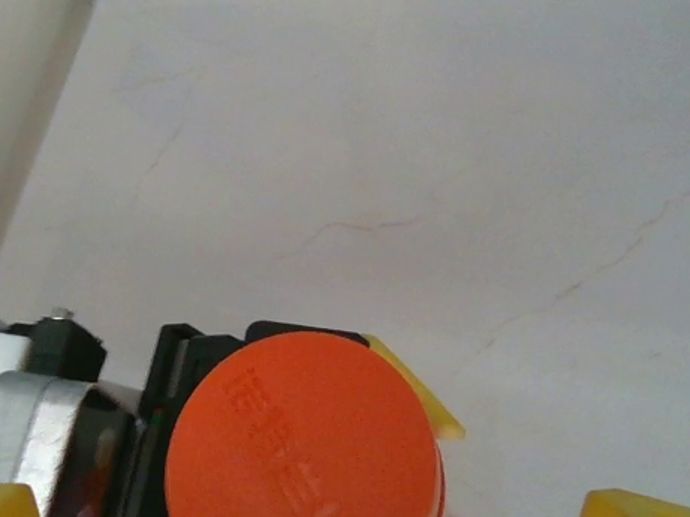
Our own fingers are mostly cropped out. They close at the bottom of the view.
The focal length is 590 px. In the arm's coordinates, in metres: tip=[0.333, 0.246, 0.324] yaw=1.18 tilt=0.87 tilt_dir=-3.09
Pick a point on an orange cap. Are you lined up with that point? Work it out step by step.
Orange cap: at (307, 490)
Spot straight below the gripper: (316, 513)
Gap right in the image ≈ -0.002 m
Gap up in the image ≈ 0.003 m
Image right, in the arm's axes = (cos(yaw), sin(yaw)) = (cos(1.18), sin(1.18)) = (0.381, 0.925)
Image up, in the arm's axes = (-sin(yaw), cos(yaw)) = (-0.925, 0.381)
Move = gap right × image right + gap up × image up = -0.002 × (0.381, 0.925) + 0.003 × (-0.925, 0.381) = (-0.004, -0.001) m
Target = tip + move = (0.333, 0.246) + (-0.004, -0.001) = (0.329, 0.245) m
Distance to move = √((-0.004)² + (-0.001)²) = 0.004 m
Lined up (within 0.02 m)? 0.004 < 0.02, so yes
